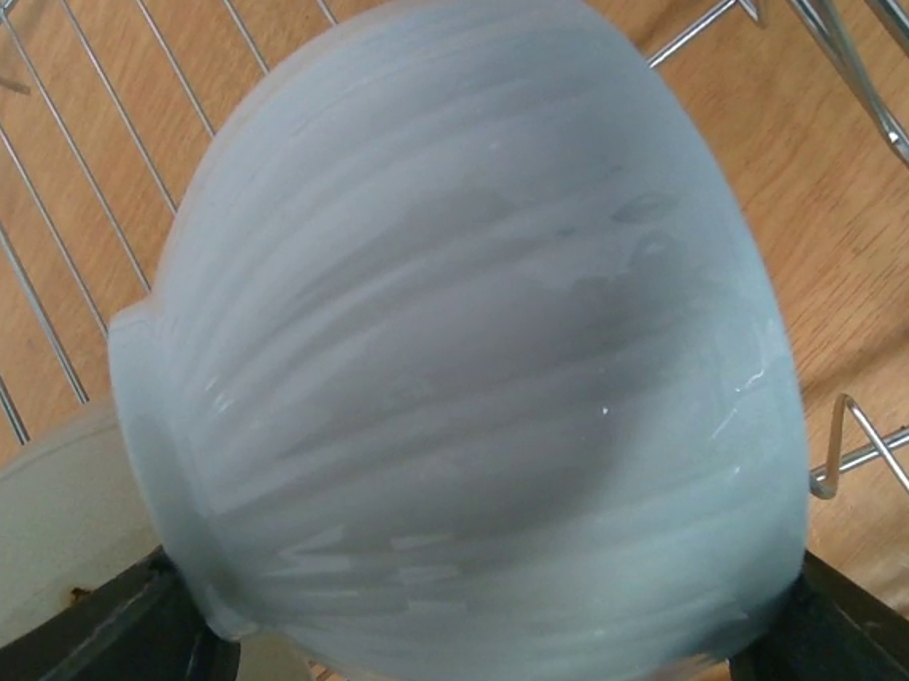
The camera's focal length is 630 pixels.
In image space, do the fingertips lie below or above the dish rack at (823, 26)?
below

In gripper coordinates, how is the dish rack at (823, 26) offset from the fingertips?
right: 89 millimeters / up: 75 millimeters / forward: 114 millimeters

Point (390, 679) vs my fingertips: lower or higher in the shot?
lower

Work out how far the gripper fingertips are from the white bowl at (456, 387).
46 millimeters

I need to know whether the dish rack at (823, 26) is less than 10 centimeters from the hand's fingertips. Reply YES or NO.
NO

